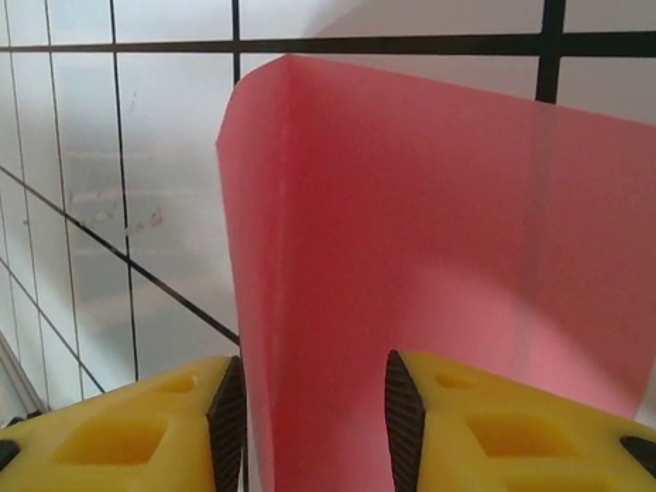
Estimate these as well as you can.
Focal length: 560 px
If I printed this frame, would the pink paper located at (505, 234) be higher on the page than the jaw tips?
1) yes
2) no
1

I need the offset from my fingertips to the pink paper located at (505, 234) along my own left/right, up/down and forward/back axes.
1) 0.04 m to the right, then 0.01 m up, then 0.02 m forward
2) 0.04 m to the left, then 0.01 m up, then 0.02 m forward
1

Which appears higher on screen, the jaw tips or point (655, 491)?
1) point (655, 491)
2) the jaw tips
2

